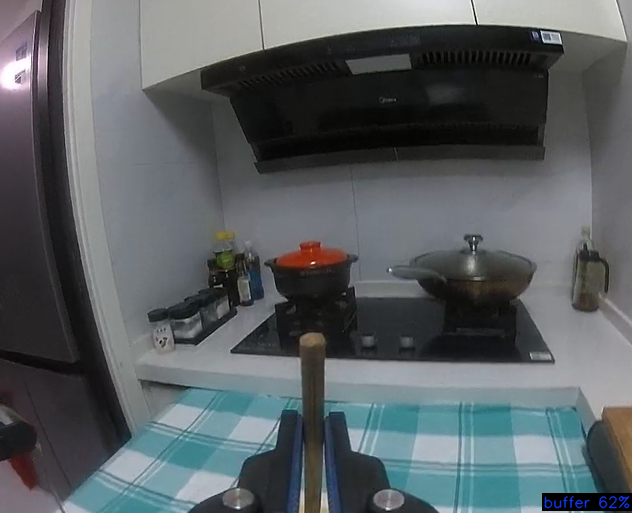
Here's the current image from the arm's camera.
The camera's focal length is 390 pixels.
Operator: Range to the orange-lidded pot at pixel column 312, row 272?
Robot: 971 mm.
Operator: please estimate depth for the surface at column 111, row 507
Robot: 466 mm.
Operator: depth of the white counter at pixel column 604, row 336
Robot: 766 mm.
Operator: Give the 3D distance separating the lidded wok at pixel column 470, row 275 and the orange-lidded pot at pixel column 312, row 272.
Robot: 382 mm.
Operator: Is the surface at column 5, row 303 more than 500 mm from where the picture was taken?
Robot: Yes.
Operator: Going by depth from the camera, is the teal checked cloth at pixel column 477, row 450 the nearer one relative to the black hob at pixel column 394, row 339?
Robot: Yes.
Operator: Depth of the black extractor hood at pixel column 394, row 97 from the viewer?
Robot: 977 mm.
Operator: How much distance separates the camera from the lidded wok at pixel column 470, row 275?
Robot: 804 mm.
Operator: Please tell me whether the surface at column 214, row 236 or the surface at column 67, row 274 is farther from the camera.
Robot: The surface at column 214, row 236.
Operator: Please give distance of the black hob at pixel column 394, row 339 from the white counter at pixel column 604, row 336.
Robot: 550 mm.
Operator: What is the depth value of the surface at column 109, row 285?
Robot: 848 mm.
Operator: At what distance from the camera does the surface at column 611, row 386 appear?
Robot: 562 mm.
